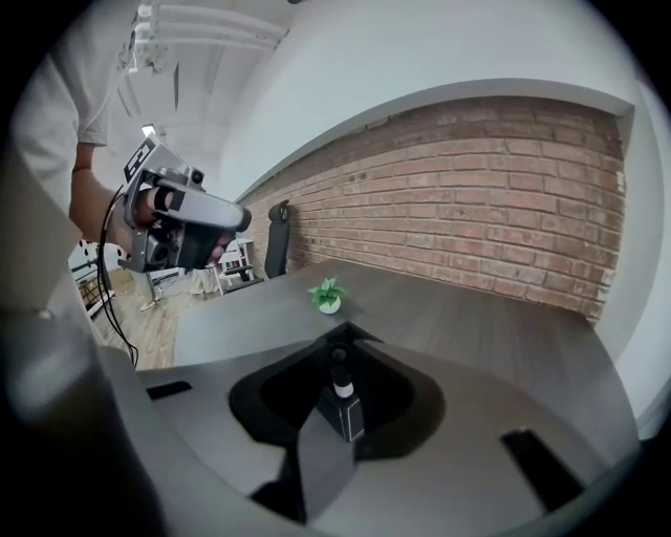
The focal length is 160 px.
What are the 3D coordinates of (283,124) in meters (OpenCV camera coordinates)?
(-0.363, -0.929, 0.812)

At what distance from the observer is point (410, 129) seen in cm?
47.2

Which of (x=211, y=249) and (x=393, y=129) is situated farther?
(x=393, y=129)

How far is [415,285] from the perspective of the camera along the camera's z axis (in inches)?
22.03

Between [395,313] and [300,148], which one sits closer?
[395,313]

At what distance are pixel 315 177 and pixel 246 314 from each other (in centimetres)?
84.9

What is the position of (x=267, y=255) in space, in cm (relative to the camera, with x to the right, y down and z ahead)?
(-60.9, -8.0, 129.8)

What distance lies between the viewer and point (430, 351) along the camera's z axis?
28.1 centimetres

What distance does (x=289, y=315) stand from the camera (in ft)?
1.499

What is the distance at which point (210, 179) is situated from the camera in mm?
2684

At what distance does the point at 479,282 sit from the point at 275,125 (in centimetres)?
150.0

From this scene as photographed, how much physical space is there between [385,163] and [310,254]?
77.2cm

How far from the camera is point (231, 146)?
1.710m

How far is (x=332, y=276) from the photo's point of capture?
2.365ft

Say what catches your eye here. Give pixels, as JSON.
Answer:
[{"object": "pen holder", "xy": [346, 417]}, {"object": "marker", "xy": [338, 376]}]

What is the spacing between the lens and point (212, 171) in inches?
104.57

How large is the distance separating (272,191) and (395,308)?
1470 mm
